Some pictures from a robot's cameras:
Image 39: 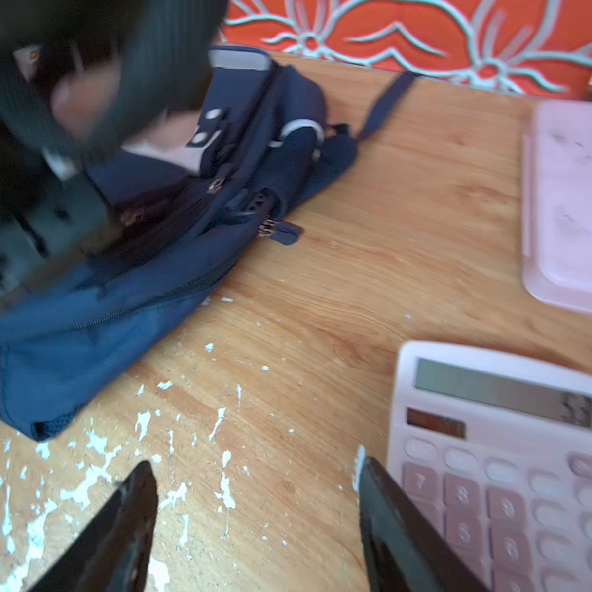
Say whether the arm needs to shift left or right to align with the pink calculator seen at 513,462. Right
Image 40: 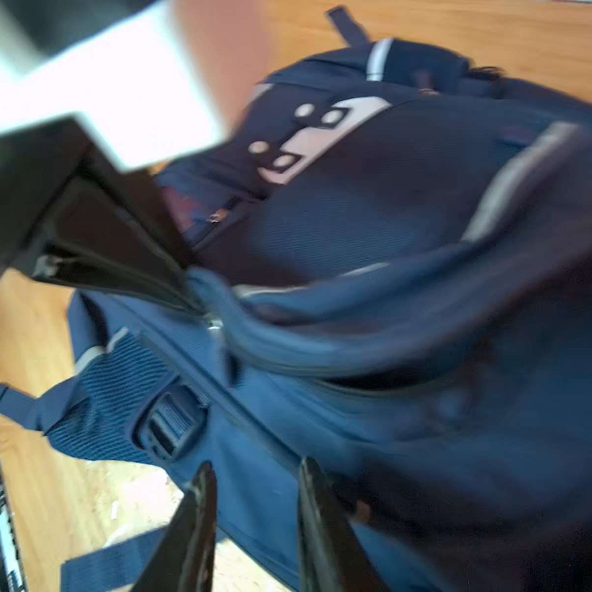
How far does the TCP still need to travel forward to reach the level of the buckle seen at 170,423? 81 mm
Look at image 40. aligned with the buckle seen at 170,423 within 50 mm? No
